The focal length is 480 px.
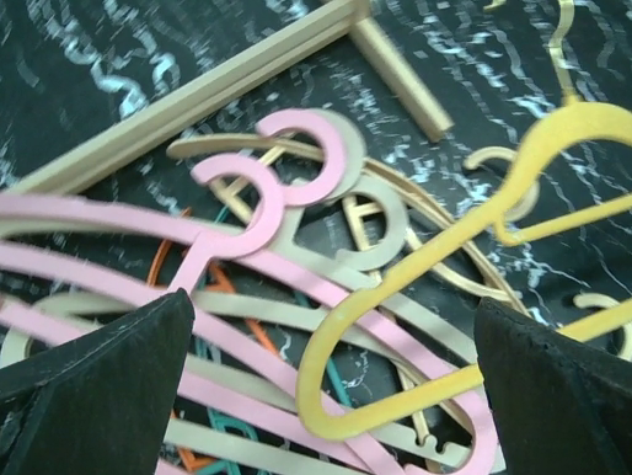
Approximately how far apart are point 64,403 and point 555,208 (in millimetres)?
418

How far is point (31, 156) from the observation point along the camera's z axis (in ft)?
1.351

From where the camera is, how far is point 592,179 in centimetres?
42.0

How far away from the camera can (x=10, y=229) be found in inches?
13.85

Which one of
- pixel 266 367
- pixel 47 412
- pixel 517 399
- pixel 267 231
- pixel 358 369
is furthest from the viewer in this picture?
pixel 358 369

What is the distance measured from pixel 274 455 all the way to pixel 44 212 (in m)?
0.234

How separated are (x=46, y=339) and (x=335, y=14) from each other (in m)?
0.333

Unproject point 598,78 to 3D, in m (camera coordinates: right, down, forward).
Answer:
(0.267, -0.151, 0.443)

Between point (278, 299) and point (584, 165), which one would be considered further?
point (584, 165)

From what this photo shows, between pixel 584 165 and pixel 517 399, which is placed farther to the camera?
pixel 584 165

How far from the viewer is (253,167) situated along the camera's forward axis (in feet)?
1.174

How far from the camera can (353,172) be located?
377 mm

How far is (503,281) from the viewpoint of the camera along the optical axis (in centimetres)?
37.3

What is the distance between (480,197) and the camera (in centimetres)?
41.3

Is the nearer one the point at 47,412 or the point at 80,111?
the point at 47,412

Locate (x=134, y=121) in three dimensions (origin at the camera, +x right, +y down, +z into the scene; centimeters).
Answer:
(-13.8, -8.9, 37.3)

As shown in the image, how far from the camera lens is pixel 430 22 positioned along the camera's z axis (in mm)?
453

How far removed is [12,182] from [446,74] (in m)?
0.387

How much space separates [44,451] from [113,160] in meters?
0.346

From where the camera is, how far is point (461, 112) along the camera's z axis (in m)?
0.432

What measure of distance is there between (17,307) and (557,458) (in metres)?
0.346

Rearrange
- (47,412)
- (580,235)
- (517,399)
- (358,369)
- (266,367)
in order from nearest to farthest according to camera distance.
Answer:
(47,412)
(517,399)
(266,367)
(358,369)
(580,235)

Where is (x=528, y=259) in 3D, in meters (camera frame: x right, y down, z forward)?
(0.180, 0.018, 0.401)
